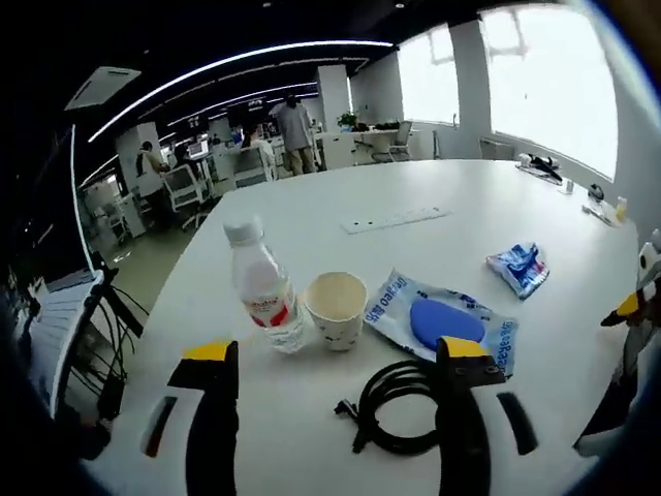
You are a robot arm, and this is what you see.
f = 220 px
At what distance from the camera does point x=350, y=130 appear? (Unit: meters) Format: JSON
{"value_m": 3.19}
What's the range from the camera to point x=351, y=63? (Unit: meters) Format: JSON
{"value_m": 4.48}
For point x=264, y=211 and point x=205, y=188, whose distance to the camera is larger? Format: JSON
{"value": "point x=205, y=188"}
Give an estimate of the distance between point x=351, y=68 and point x=205, y=188. (Unit: meters) Format: JSON
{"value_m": 5.46}
